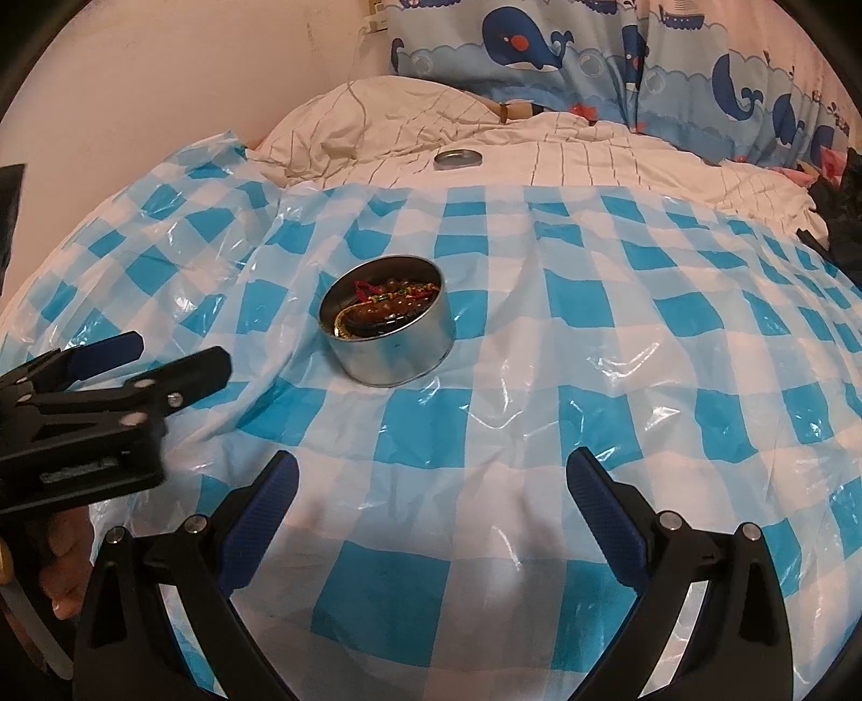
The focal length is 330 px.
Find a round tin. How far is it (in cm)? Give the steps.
Location: (405, 354)
Edges: (330, 345), (447, 297)
Apparent size = sqrt((447 - 330)^2 + (345 - 297)^2) = 126 px
True size ≈ 8.2 cm
Distance from the camera = focal length * true size / apparent size = 330 * 8.2 / 126 = 21.5 cm
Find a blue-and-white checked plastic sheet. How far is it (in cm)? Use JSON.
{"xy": [653, 332], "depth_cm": 20.0}
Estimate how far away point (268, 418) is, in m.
0.211
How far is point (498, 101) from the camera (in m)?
0.737
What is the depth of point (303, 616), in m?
0.110
